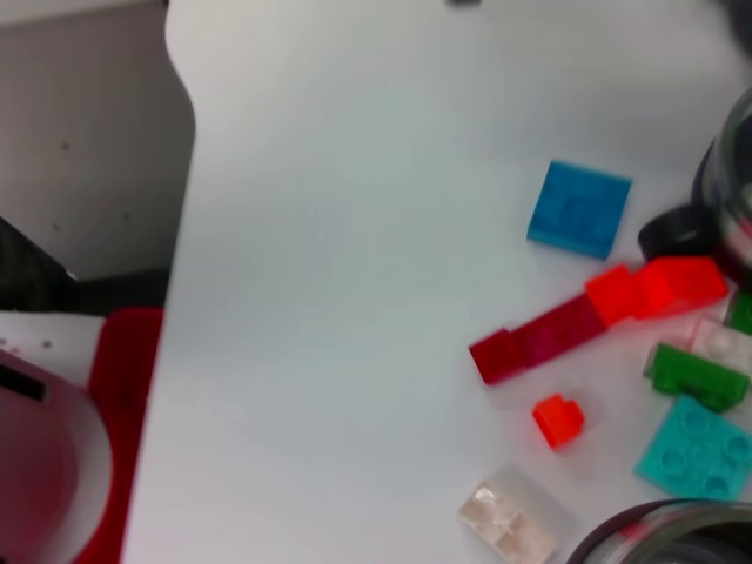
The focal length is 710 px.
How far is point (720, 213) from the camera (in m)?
0.239
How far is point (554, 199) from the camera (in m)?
0.280
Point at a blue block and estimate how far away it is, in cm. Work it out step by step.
Location: (578, 209)
Opposite edges: (538, 198), (619, 220)
Apparent size = √((619 - 538)² + (220 - 198)²) = 84 px
Real size ≈ 3.1 cm
Distance = focal length × real size / apparent size = 710 × 3.1 / 84 = 26.2 cm
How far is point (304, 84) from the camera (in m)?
0.319
